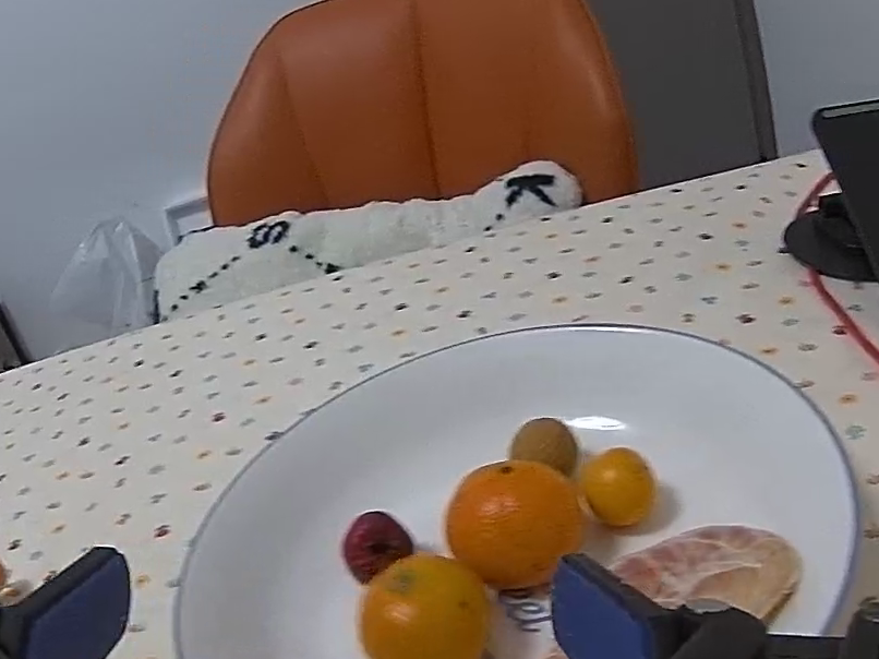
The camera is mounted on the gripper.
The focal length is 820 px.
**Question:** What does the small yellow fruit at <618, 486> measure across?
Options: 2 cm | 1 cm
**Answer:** 2 cm

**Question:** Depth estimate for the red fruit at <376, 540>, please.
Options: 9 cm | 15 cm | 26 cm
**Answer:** 26 cm

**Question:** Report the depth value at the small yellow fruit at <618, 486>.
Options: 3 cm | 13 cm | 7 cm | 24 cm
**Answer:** 24 cm

